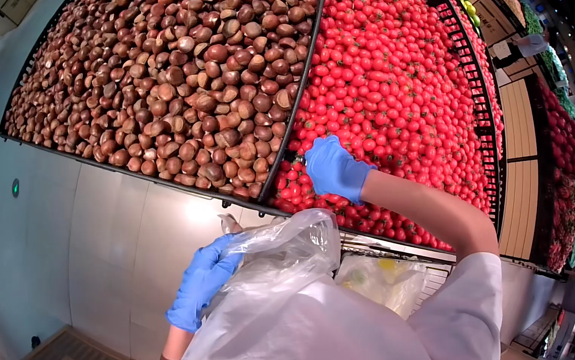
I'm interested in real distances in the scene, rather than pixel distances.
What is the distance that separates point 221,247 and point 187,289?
0.077 meters

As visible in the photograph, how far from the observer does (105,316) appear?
99.6 cm

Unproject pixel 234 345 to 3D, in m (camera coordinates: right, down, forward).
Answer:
(-0.055, 0.183, 0.205)

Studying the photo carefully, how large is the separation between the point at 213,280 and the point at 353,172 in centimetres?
24.0

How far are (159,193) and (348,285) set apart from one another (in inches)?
47.29

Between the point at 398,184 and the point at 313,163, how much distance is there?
0.492ft

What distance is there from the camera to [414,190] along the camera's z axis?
0.878 ft

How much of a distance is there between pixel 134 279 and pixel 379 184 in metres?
1.532

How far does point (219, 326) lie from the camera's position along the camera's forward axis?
0.802 ft

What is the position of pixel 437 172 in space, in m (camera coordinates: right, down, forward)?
(0.332, -0.023, 0.433)

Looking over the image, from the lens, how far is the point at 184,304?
0.842 ft

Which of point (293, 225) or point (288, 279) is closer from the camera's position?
point (293, 225)

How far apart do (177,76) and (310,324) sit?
0.424 meters

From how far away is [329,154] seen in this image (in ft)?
1.177

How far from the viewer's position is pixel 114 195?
45.73 inches

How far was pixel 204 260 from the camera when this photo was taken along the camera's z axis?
11.23 inches

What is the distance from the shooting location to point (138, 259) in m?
1.173

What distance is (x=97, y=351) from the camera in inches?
34.42

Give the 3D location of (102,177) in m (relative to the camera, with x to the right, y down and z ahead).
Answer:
(-1.183, -0.042, 1.143)
